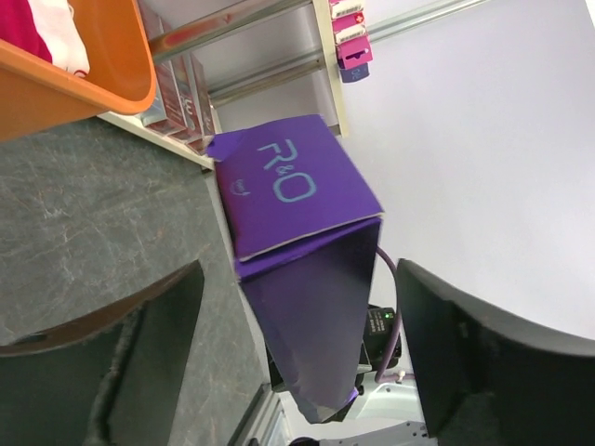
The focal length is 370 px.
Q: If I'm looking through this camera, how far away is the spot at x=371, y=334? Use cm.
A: 38.1 cm
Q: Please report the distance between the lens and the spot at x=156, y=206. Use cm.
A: 60.9 cm
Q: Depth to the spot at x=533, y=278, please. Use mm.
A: 823 mm
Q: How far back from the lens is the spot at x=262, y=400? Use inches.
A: 31.8 in
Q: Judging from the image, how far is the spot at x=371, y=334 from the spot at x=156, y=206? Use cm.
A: 41.6 cm
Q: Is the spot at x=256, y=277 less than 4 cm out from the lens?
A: no
